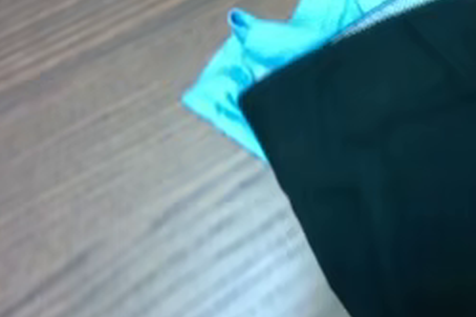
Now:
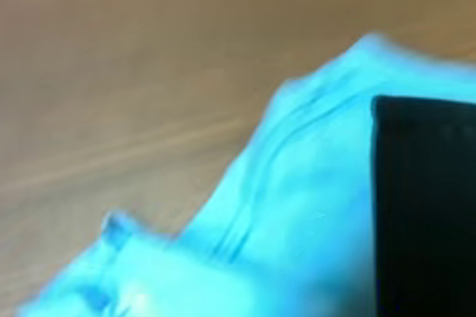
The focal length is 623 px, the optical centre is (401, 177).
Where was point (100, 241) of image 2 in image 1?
[232, 34]
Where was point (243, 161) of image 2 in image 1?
out of view
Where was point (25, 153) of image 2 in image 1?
out of view
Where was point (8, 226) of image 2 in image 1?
[157, 42]
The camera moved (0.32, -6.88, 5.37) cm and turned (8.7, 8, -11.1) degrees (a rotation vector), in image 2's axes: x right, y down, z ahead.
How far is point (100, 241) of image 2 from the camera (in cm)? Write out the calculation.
In image 1: (232, 34)
Lens distortion: small
With the camera's turn undone = (232, 34) rotated by (-8.7, -8, 11.1) degrees = (164, 88)
Shift in y = 88 - 241 = -153 px
Pixels from centre = 88 - 177 = -89 px
Depth = (focal length * move down - pixels from centre * move ahead) / shift = (623 * (-6.88) - (-89) * 5.37) / (-153) = (-4286.24 - (-477.93)) / (-153) = -3808.31 / (-153) = 24.9 cm
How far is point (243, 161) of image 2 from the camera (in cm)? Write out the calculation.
In image 1: out of view, so can't triangulate
Estimated depth ~ 27.6 cm
